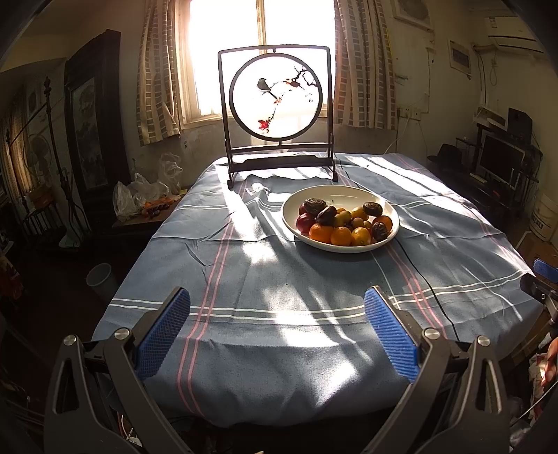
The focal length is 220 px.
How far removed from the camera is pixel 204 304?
302 millimetres

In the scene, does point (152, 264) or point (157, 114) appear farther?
point (157, 114)

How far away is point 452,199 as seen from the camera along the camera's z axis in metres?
0.508

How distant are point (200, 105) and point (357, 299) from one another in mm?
1500

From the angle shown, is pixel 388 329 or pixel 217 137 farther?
pixel 217 137

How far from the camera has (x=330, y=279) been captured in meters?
0.330

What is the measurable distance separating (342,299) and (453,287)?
0.687 feet

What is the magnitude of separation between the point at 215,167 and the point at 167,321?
31.86 inches

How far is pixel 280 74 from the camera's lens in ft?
1.787

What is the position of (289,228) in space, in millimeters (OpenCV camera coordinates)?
(23, -2, 398)

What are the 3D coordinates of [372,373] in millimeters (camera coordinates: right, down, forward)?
(106, 159, 181)

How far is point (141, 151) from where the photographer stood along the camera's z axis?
4.218ft

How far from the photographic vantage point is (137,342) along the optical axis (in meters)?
0.061

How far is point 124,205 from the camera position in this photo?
1.048m

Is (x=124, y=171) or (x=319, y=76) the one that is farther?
(x=124, y=171)

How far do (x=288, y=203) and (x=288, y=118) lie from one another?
0.335m

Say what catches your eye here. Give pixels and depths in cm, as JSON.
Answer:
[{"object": "blue striped cloth", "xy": [279, 279], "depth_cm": 33.8}, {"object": "red fruit", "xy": [304, 222], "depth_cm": 40.9}, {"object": "framed round bird screen", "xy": [276, 101], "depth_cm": 59.5}, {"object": "white bowl", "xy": [349, 194], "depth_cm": 53.0}]

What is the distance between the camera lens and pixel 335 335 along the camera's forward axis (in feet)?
0.801
